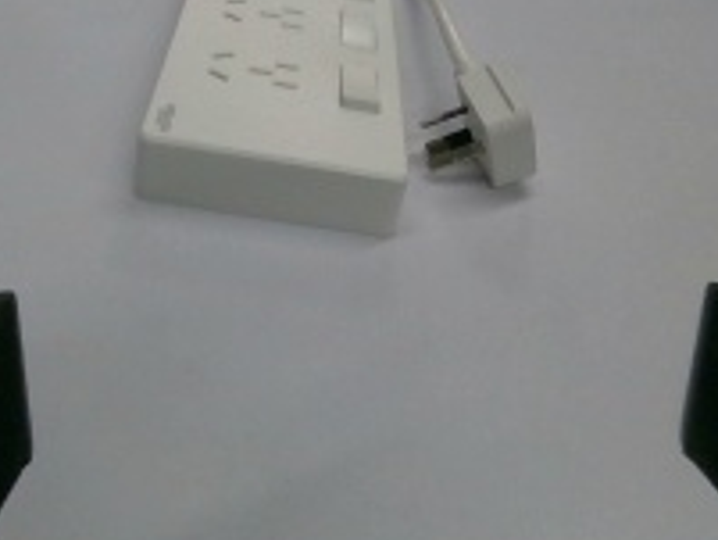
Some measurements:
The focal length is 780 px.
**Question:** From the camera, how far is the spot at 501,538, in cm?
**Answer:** About 18.9 centimetres

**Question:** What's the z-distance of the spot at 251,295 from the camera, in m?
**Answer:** About 0.229 metres

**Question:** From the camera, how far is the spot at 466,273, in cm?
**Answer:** About 25.7 centimetres

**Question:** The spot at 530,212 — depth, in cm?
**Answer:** About 28.9 centimetres

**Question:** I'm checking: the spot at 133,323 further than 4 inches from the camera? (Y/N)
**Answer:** Y

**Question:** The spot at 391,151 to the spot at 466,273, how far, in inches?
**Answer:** About 1.8 inches

